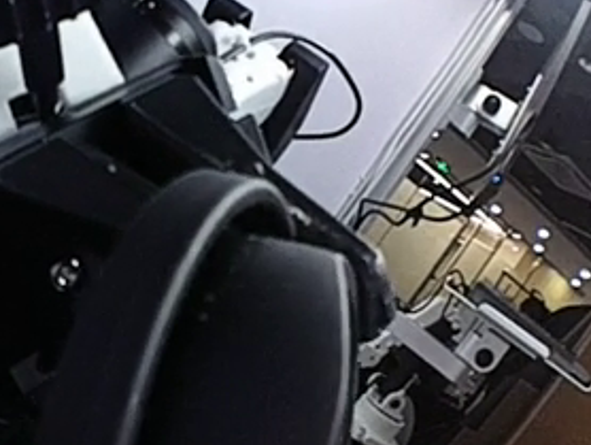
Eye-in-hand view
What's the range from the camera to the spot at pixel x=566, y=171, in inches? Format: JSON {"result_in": 191.8}
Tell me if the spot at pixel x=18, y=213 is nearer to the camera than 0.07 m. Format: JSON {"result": false}
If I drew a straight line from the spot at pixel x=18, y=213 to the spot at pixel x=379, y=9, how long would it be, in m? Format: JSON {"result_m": 0.718}
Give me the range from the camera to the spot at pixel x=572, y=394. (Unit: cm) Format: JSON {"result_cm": 278.7}
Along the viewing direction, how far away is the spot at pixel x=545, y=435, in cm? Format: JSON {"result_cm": 277.6}
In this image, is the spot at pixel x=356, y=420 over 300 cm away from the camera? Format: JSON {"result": false}
